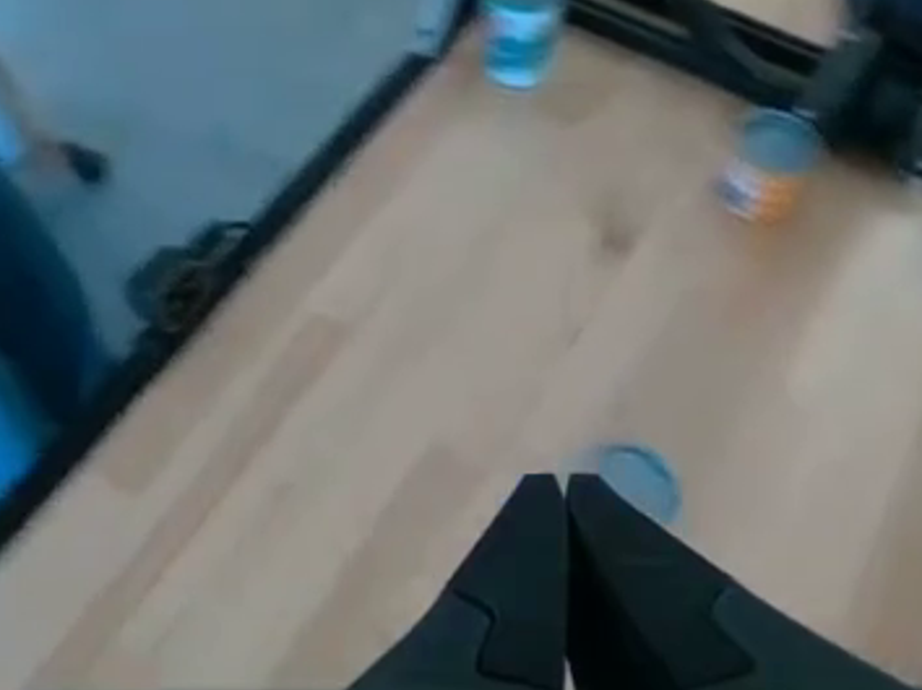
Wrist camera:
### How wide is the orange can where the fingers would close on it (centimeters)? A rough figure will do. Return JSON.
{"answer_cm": 5}

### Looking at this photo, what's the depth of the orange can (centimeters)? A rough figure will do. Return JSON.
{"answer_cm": 63}

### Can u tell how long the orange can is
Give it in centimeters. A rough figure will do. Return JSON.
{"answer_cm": 8}

